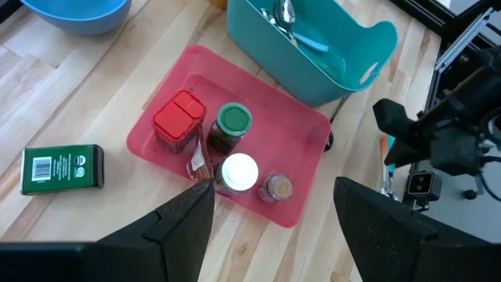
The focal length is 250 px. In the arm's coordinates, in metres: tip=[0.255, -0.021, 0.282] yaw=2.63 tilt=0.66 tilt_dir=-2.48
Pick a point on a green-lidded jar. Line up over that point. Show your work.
Green-lidded jar: at (232, 124)
Where the gripper would land: (205, 202)
Offset right in the image ~ 0.018 m
Offset up in the image ~ 0.091 m
Image right, in the arm's axes = (cos(yaw), sin(yaw)) = (cos(2.63), sin(2.63)) = (-0.872, 0.490)
Image up, in the arm's axes = (-sin(yaw), cos(yaw)) = (-0.490, -0.872)
Move = offset right * image right + offset up * image up = 0.018 * (-0.872, 0.490) + 0.091 * (-0.490, -0.872) = (-0.060, -0.071) m
Target = tip + move = (0.255, -0.021) + (-0.060, -0.071) = (0.195, -0.092) m
Distance to move = sqrt((-0.060)**2 + (-0.071)**2) = 0.093 m
Lined up already (within 0.02 m)? 0.093 >= 0.02, so no
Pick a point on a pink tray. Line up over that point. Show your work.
Pink tray: at (284, 140)
Where the gripper would land: (205, 202)
Offset right in the image ~ 0.134 m
Offset up in the image ~ 0.107 m
Image right, in the arm's axes = (cos(yaw), sin(yaw)) = (cos(2.63), sin(2.63)) = (-0.872, 0.490)
Image up, in the arm's axes = (-sin(yaw), cos(yaw)) = (-0.490, -0.872)
Move = offset right * image right + offset up * image up = 0.134 * (-0.872, 0.490) + 0.107 * (-0.490, -0.872) = (-0.169, -0.028) m
Target = tip + move = (0.255, -0.021) + (-0.169, -0.028) = (0.086, -0.049) m
Distance to move = sqrt((-0.169)**2 + (-0.028)**2) = 0.171 m
Lined up already (within 0.02 m)? 0.171 >= 0.02, so no
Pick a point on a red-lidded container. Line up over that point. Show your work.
Red-lidded container: at (180, 117)
Where the gripper would land: (205, 202)
Offset right in the image ~ -0.045 m
Offset up in the image ~ 0.104 m
Image right, in the arm's axes = (cos(yaw), sin(yaw)) = (cos(2.63), sin(2.63)) = (-0.872, 0.490)
Image up, in the arm's axes = (-sin(yaw), cos(yaw)) = (-0.490, -0.872)
Move = offset right * image right + offset up * image up = -0.045 * (-0.872, 0.490) + 0.104 * (-0.490, -0.872) = (-0.012, -0.113) m
Target = tip + move = (0.255, -0.021) + (-0.012, -0.113) = (0.243, -0.134) m
Distance to move = sqrt((-0.012)**2 + (-0.113)**2) = 0.114 m
Lined up already (within 0.02 m)? 0.114 >= 0.02, so no
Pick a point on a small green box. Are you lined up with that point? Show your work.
Small green box: at (63, 168)
Where the gripper would land: (205, 202)
Offset right in the image ~ -0.184 m
Offset up in the image ~ 0.041 m
Image right, in the arm's axes = (cos(yaw), sin(yaw)) = (cos(2.63), sin(2.63)) = (-0.872, 0.490)
Image up, in the arm's axes = (-sin(yaw), cos(yaw)) = (-0.490, -0.872)
Move = offset right * image right + offset up * image up = -0.184 * (-0.872, 0.490) + 0.041 * (-0.490, -0.872) = (0.140, -0.126) m
Target = tip + move = (0.255, -0.021) + (0.140, -0.126) = (0.395, -0.147) m
Distance to move = sqrt(0.140**2 + (-0.126)**2) = 0.188 m
Lined up (within 0.02 m)? 0.188 >= 0.02, so no
